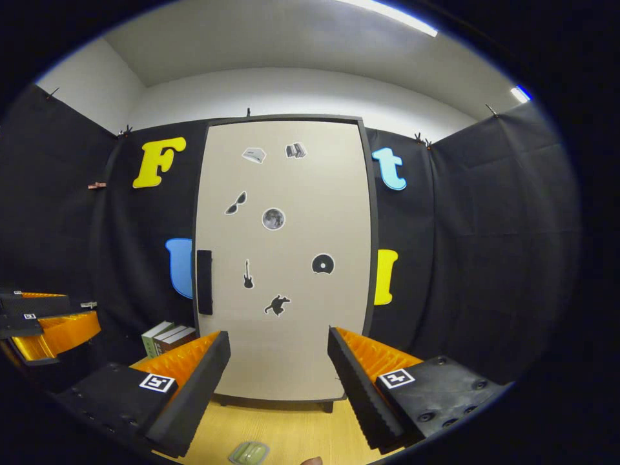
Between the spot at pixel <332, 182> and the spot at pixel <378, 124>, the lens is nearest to the spot at pixel <332, 182>.
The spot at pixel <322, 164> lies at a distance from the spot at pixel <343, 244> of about 197 mm.
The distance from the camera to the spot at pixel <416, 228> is 1119 mm.
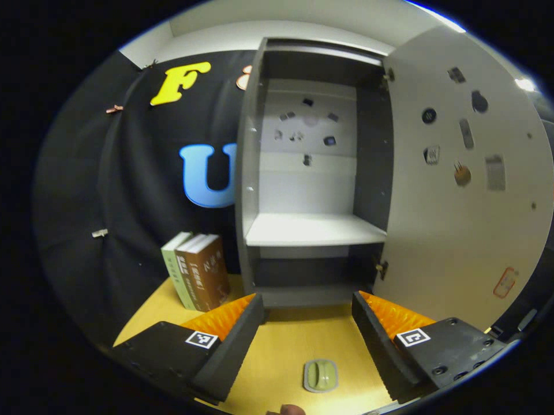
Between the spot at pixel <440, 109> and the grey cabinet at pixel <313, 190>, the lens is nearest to the spot at pixel <440, 109>.
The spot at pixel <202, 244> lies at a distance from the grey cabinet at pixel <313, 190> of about 435 mm.
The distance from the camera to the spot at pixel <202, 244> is 502 mm.
